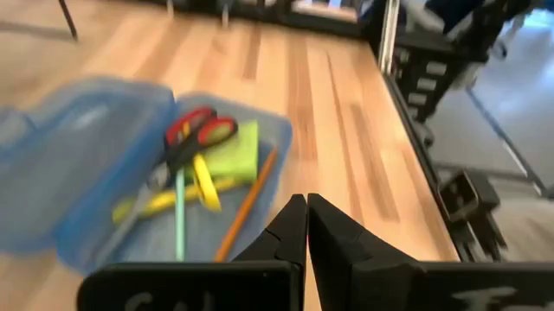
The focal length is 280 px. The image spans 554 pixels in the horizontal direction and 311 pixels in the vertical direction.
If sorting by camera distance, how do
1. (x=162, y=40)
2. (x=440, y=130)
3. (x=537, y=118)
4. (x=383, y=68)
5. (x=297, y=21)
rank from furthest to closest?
(x=537, y=118), (x=440, y=130), (x=297, y=21), (x=383, y=68), (x=162, y=40)

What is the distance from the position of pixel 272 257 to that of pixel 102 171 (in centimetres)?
28.5

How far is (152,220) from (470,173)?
320 mm

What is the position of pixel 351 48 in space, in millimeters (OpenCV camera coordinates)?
(150, -227, 578)

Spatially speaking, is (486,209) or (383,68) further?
(383,68)

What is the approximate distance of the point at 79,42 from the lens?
430mm

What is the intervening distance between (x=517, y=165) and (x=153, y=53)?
2208 millimetres

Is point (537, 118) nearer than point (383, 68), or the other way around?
point (383, 68)

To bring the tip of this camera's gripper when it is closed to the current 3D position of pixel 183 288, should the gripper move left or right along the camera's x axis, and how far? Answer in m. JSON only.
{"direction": "left", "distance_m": 0.023}

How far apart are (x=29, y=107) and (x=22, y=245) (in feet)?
0.61

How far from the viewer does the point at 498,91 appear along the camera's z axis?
8.069ft

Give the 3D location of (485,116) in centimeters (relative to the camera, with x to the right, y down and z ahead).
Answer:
(159.0, -32.6, 214.6)

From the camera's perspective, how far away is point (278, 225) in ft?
0.26

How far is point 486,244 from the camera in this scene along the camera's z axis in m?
0.27

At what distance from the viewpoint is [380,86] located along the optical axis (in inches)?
19.32

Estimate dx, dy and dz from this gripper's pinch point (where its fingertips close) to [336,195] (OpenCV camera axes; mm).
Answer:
(53, 23, 201)

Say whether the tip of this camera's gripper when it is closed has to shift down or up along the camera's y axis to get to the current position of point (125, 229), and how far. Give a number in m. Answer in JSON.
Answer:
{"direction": "down", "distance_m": 0.043}

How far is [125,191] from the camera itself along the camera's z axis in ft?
0.87

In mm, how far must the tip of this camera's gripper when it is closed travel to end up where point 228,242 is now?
162

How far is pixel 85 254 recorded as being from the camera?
227 mm

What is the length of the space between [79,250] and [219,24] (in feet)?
1.54

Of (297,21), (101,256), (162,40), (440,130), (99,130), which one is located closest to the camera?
(101,256)

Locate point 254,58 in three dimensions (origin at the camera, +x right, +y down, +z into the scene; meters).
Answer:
(-0.043, -0.173, 0.485)

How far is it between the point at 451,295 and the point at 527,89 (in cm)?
348.8

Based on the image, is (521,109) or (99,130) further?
(521,109)

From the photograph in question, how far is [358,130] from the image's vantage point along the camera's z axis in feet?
1.30

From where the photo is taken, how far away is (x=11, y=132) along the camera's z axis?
0.29 meters
